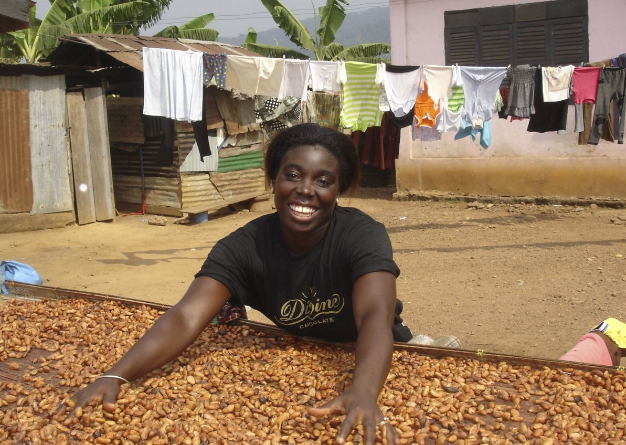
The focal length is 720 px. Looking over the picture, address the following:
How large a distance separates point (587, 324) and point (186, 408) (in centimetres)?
390

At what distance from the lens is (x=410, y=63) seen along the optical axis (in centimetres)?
1171

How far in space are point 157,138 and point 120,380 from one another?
29.3 feet

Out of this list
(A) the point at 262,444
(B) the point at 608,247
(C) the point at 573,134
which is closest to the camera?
(A) the point at 262,444

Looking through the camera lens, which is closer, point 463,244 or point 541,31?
point 463,244

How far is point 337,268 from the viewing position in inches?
106

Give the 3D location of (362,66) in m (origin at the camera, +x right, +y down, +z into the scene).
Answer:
(0.54, -1.68, 7.74)

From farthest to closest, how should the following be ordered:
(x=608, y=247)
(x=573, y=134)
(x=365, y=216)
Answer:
(x=573, y=134) > (x=608, y=247) > (x=365, y=216)

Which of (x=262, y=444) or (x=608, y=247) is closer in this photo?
(x=262, y=444)

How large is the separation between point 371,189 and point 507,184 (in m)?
3.18

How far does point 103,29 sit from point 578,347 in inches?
542

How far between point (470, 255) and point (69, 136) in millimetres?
5907

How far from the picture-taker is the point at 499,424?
220 cm

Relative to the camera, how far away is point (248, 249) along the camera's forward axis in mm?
2823

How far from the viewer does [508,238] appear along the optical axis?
8652mm

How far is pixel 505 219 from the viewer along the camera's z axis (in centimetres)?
998

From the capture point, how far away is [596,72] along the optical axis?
24.9 ft

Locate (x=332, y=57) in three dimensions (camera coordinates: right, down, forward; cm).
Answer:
(46, -382, 1666)

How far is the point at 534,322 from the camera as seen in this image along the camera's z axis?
5.54 m

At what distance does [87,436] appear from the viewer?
7.17 feet

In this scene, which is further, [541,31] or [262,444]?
[541,31]

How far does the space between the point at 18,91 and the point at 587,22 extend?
312 inches

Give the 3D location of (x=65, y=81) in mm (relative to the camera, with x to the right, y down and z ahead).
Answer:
(-3540, -2025, 10267)
